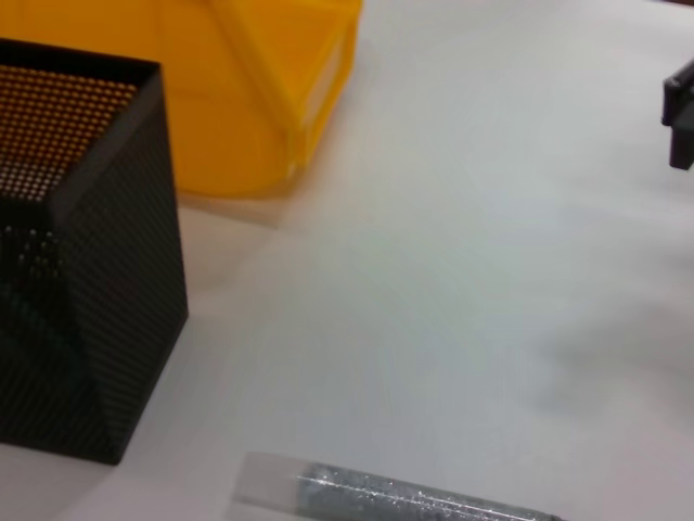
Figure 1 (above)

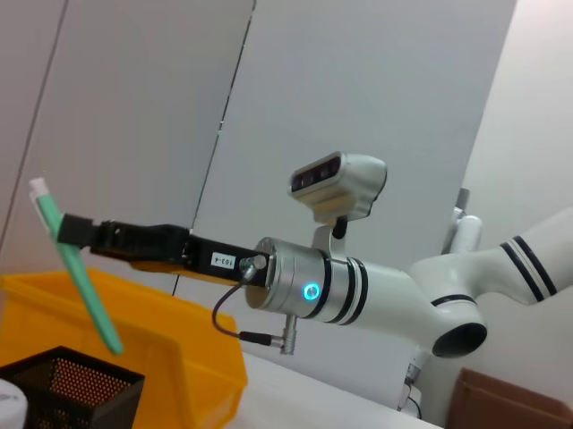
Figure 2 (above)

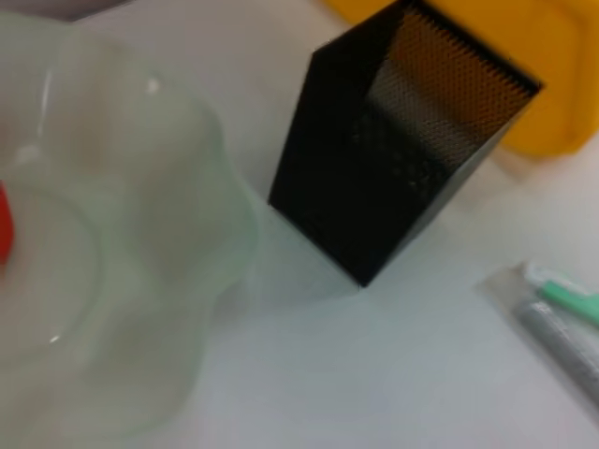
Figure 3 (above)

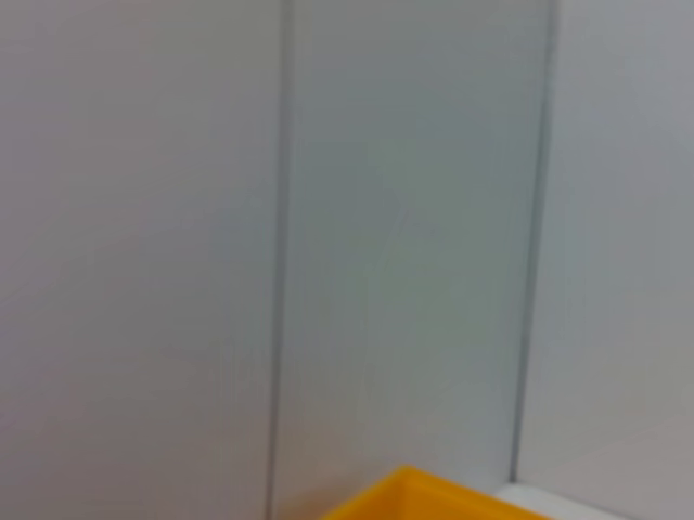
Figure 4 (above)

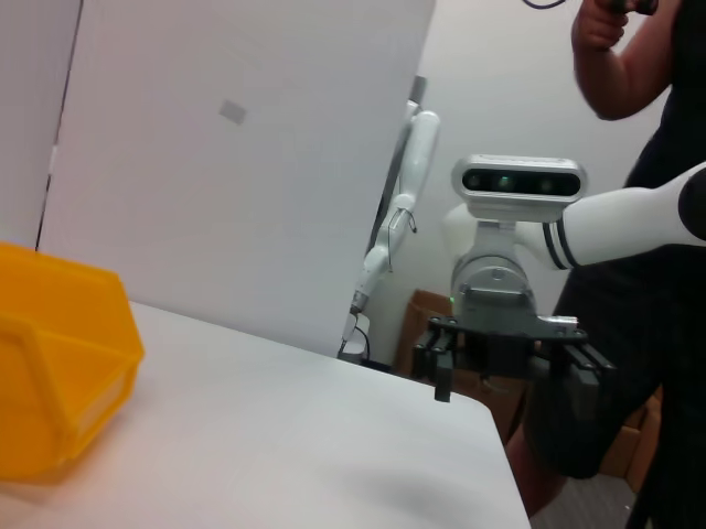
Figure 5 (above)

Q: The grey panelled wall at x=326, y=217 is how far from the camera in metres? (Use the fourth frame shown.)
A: Roughly 0.427 m from the viewpoint.
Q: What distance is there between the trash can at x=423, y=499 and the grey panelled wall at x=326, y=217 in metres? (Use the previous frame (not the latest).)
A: The distance is about 0.205 m.
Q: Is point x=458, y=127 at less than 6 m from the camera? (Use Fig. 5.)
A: Yes.
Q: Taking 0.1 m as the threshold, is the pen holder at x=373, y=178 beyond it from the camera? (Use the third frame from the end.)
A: Yes.
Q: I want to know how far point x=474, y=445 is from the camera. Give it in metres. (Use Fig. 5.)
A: It's about 0.700 m away.
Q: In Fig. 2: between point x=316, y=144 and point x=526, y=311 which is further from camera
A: It's point x=526, y=311.
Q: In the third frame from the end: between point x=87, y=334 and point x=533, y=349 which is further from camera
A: Point x=533, y=349, I'd say.
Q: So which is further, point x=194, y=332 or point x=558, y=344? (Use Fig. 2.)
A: Point x=558, y=344 sits farther back.
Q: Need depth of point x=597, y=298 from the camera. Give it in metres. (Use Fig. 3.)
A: Somewhere near 0.344 m.
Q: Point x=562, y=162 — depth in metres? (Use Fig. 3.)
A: I'd estimate 0.402 m.
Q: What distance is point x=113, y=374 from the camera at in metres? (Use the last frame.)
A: 0.504 m from the camera.
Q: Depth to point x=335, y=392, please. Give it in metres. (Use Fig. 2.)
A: That's 0.807 m.
